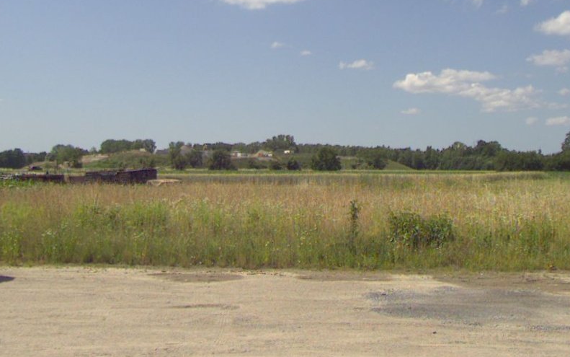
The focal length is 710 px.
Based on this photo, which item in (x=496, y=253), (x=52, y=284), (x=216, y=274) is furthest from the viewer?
(x=496, y=253)

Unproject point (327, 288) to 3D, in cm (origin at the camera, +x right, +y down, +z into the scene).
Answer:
(57, 145, 974)

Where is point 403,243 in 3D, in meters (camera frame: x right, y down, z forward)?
(2.17, 1.15, 13.22)

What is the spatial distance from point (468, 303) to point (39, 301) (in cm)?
521

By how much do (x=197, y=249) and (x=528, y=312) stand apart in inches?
254

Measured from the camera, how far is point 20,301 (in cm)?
816

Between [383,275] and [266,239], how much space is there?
3.11 m

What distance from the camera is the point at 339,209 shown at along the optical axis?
50.0 ft

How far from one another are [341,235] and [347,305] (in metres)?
4.47

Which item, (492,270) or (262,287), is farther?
(492,270)

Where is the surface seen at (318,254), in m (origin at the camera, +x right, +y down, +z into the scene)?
(0.60, 1.31, 12.83)

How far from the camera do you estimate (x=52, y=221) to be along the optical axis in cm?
1358

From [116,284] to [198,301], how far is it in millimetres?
1586

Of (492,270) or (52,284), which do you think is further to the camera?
(492,270)

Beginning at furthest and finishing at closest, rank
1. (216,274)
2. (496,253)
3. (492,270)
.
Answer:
(496,253), (492,270), (216,274)

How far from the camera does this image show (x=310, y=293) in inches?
365

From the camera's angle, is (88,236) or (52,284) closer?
(52,284)

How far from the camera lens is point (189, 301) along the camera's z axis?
8636 millimetres

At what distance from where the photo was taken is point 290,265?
12.0 m

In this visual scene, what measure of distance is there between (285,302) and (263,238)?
447cm

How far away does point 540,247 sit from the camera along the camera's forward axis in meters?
12.9

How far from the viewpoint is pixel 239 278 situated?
1034 cm

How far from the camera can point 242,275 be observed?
1082 centimetres
